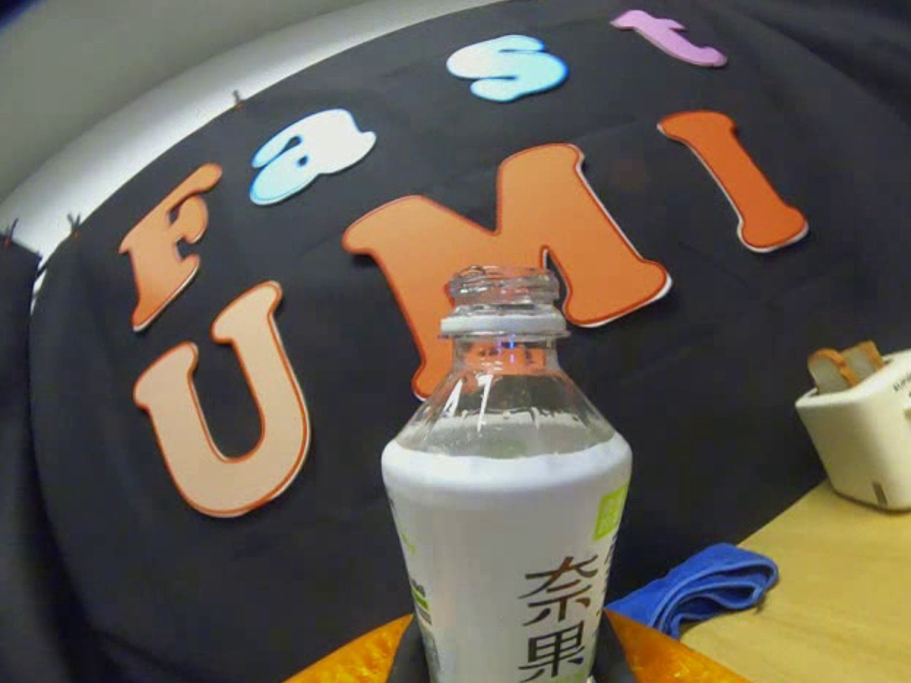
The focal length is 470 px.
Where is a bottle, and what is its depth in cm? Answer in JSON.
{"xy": [506, 465], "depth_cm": 8.4}
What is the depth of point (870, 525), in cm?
39.1
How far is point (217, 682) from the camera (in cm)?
48.5
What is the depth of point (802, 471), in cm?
55.2
